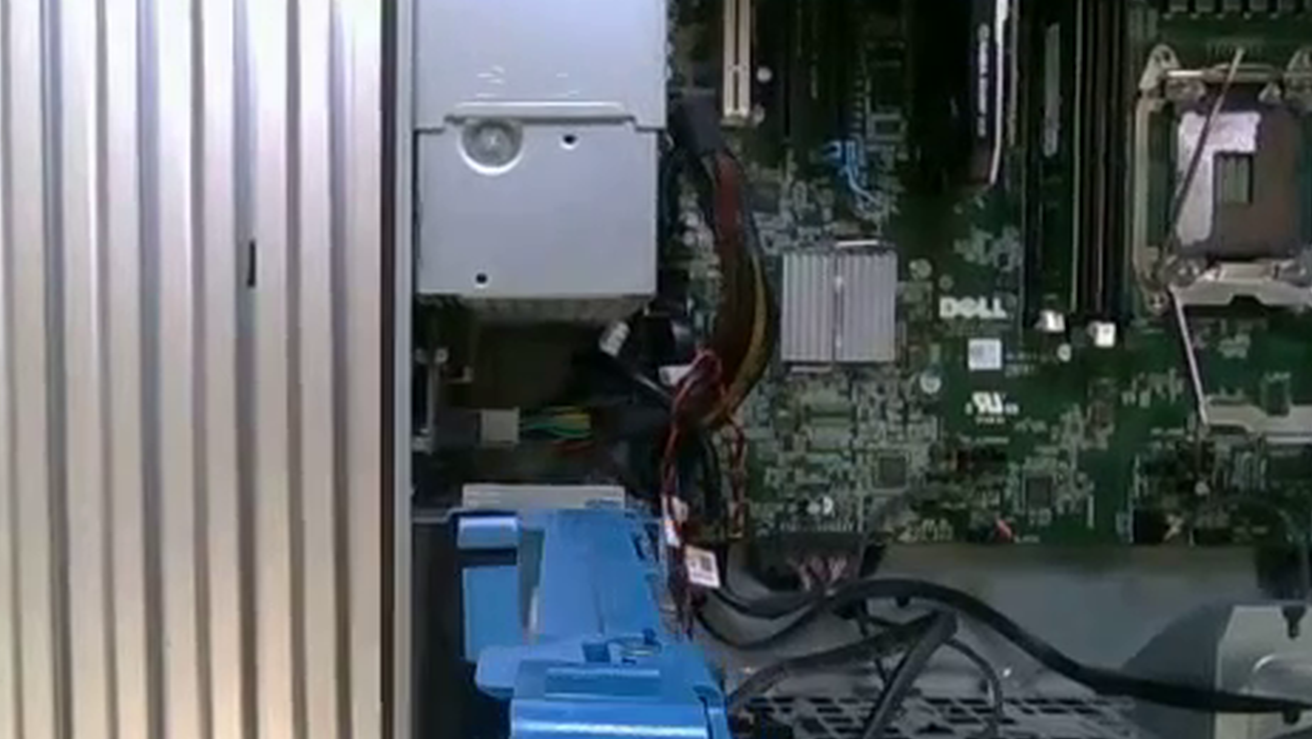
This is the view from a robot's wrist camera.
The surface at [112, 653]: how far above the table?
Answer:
0.000 m
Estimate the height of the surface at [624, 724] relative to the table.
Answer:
0.355 m
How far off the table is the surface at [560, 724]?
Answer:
0.355 m
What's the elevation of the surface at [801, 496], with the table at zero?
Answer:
0.025 m
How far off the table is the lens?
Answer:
0.463 m
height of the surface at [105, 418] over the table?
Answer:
0.000 m
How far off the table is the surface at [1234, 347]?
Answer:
0.027 m
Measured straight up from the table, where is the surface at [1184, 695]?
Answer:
0.098 m
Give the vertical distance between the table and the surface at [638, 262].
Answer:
0.169 m
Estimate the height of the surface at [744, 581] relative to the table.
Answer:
0.017 m
